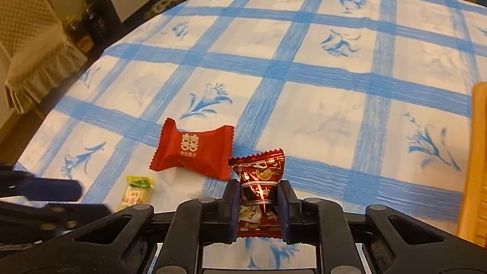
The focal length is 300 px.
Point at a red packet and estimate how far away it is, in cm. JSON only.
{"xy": [200, 152], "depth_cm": 24.2}
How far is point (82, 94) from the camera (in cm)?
36.6
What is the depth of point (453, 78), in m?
0.281
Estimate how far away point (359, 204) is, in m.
0.213
